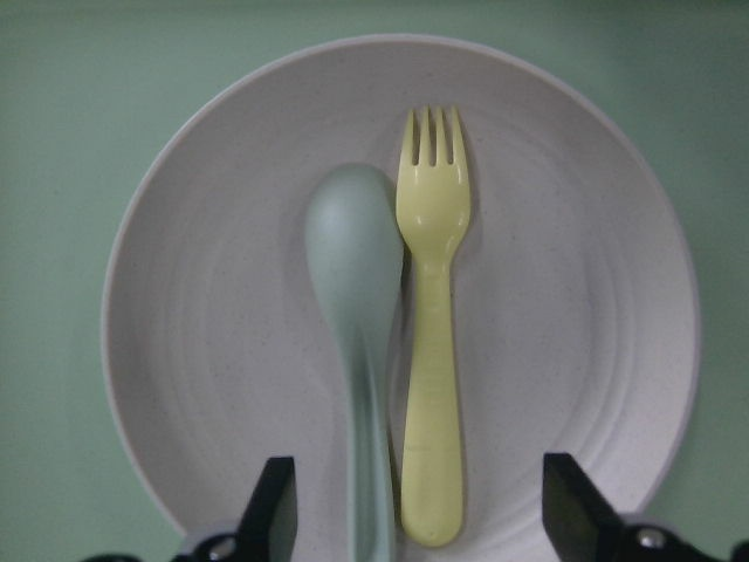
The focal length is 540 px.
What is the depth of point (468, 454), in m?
0.20
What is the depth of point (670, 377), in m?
0.19
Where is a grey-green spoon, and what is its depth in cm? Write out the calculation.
Pixel: (357, 293)
Endpoints: (342, 166), (395, 534)
Apparent size = √((395 - 342)² + (534 - 166)²) = 372 px
True size ≈ 13.6 cm
Distance from the camera = focal length · true size / apparent size = 540 · 13.6 / 372 = 19.7 cm
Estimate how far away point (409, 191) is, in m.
0.20
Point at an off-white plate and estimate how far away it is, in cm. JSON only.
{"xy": [574, 303], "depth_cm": 20.3}
